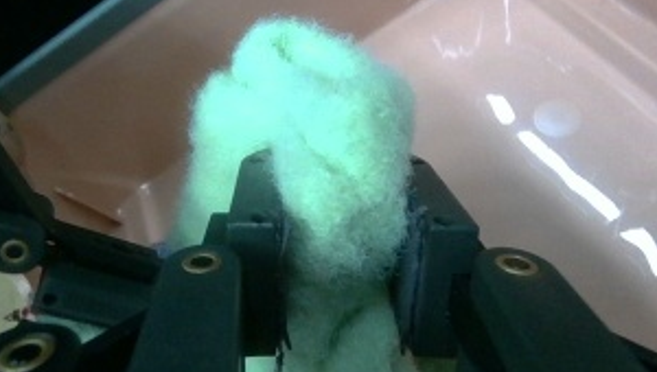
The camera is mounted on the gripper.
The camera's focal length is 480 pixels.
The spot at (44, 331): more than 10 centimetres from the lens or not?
No.
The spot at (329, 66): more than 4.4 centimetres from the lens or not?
Yes.
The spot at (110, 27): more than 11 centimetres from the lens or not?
Yes.
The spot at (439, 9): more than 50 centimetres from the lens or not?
No.
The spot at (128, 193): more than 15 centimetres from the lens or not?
Yes.
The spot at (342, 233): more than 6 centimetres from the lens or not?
Yes.
